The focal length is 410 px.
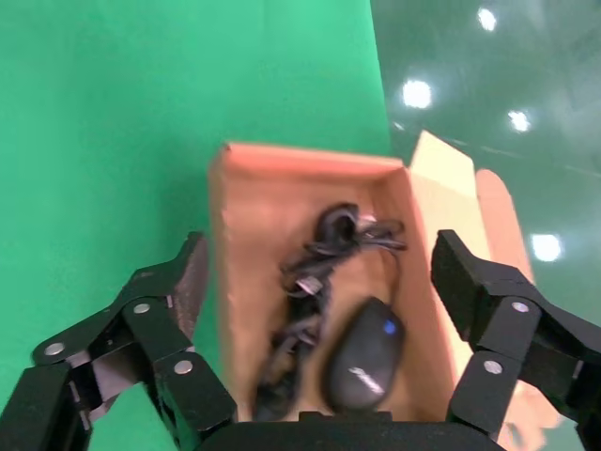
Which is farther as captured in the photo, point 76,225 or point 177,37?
point 177,37

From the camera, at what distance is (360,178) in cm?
39.6

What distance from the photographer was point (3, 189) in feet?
0.867

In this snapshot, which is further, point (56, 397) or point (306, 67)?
point (306, 67)

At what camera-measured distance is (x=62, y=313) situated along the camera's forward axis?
260 mm

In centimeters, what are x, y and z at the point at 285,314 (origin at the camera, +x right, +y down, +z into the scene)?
(-1.2, 7.2, 33.2)

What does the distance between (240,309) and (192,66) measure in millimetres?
219

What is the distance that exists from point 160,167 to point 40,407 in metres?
0.264

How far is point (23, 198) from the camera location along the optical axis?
0.268 metres

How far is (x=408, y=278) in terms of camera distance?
1.226 feet

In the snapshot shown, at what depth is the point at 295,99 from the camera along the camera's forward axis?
40.9cm

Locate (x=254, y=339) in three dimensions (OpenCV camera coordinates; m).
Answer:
(-0.035, 0.088, 0.314)

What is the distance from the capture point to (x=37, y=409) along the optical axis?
0.252 feet

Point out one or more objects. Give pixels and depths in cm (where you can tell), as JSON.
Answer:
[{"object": "black mouse", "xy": [364, 358], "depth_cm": 32.5}, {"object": "cord", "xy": [310, 281]}, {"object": "box floor", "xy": [254, 207], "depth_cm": 34.7}]

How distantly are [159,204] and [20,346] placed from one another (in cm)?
12.8

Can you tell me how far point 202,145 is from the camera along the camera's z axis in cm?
34.6

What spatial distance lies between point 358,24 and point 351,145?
167mm

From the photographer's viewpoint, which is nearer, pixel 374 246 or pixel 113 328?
pixel 113 328
